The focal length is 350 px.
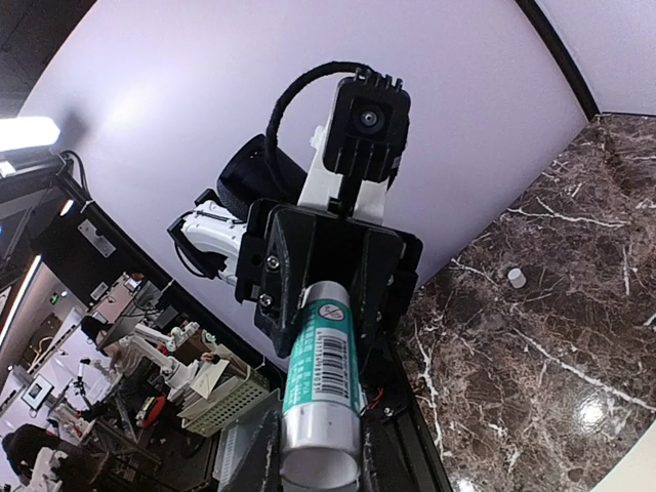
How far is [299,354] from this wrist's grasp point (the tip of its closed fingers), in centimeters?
2.5

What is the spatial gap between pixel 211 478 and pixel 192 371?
1.999ft

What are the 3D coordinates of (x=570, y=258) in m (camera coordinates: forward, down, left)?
(0.441, 0.019, -0.384)

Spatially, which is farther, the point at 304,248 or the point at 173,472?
the point at 173,472

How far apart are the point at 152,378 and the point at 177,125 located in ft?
10.337

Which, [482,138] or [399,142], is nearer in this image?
[399,142]

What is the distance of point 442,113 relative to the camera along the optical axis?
0.641 m

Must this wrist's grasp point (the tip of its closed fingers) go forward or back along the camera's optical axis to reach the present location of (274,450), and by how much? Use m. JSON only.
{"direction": "back", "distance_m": 0.020}

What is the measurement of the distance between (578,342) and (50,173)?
94.5 centimetres

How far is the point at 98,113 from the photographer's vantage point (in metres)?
0.596

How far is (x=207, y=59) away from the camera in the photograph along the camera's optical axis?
0.583 m

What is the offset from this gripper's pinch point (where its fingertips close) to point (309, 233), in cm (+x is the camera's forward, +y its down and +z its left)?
(6.7, -5.8, 0.5)

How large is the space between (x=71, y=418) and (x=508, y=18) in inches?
144.64

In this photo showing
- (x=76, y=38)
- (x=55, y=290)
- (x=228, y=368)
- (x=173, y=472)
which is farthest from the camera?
(x=55, y=290)

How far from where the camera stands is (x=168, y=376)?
1207 millimetres

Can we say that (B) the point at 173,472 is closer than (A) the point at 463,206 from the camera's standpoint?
No

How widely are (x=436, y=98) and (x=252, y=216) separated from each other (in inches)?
22.97

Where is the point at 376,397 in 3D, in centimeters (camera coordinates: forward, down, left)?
(53.5, 24.6, -9.5)

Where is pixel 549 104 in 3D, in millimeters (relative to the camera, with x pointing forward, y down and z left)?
(642, -328, -533)

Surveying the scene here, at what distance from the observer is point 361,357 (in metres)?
0.122

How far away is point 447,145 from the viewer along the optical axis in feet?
2.165

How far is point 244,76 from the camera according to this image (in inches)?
23.63

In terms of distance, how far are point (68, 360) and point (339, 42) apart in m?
3.882

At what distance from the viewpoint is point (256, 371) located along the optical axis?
0.803 m

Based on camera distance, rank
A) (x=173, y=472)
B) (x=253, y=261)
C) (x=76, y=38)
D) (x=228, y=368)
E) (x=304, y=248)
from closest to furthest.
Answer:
(x=304, y=248) → (x=253, y=261) → (x=76, y=38) → (x=228, y=368) → (x=173, y=472)

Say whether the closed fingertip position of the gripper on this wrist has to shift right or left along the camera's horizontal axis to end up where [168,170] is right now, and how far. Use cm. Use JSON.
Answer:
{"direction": "left", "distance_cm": 30.0}

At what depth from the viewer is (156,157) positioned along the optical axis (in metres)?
0.638
